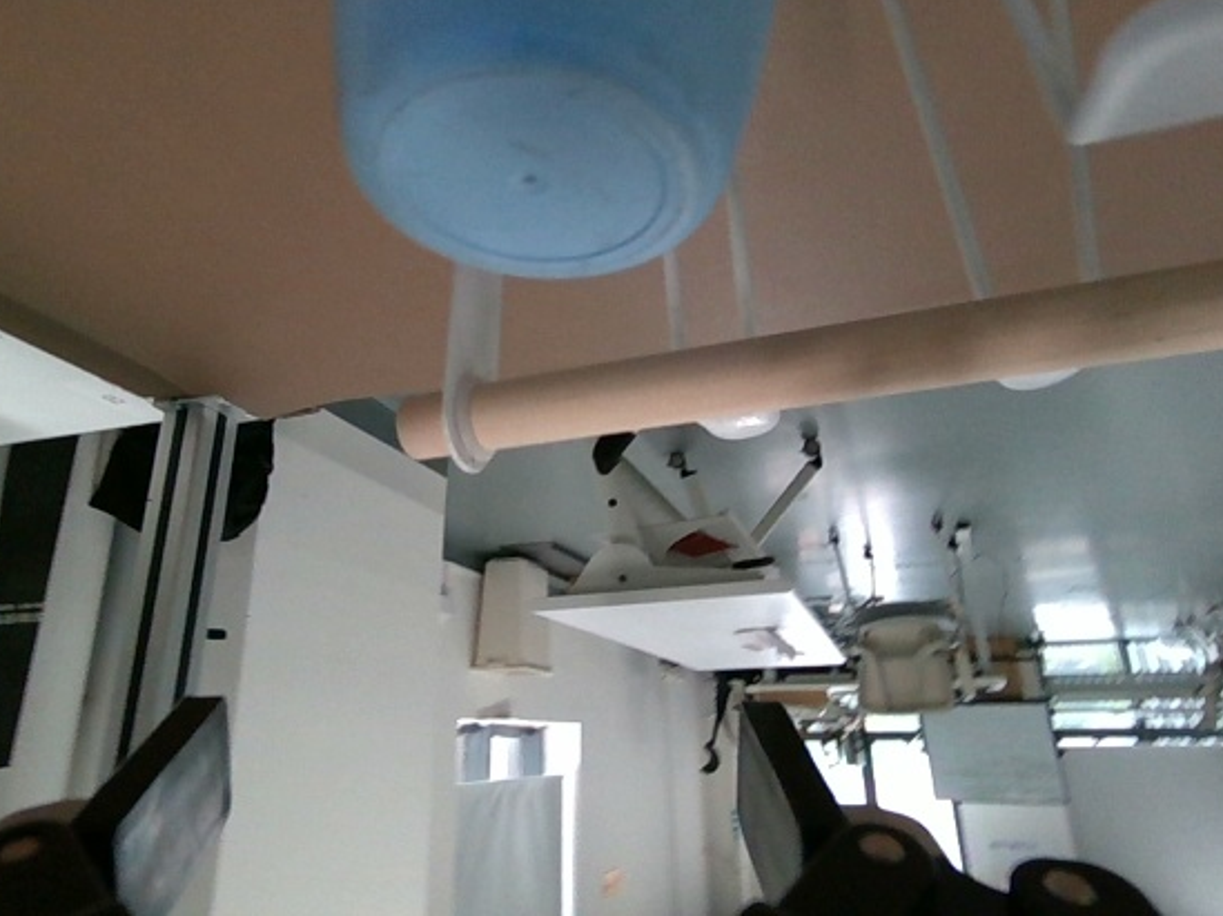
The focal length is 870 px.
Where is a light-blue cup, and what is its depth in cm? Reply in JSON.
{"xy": [553, 7], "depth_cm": 10.1}
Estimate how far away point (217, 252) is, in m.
0.442
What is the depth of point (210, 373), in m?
0.587
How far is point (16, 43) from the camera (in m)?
0.310
